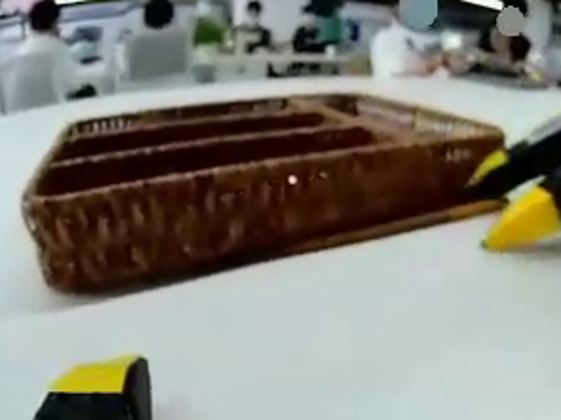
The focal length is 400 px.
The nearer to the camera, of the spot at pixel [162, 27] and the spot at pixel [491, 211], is the spot at pixel [491, 211].
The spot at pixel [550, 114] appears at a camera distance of 0.693 m.
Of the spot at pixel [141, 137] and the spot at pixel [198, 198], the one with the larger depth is the spot at pixel [141, 137].
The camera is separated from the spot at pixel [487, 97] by 0.871 m.
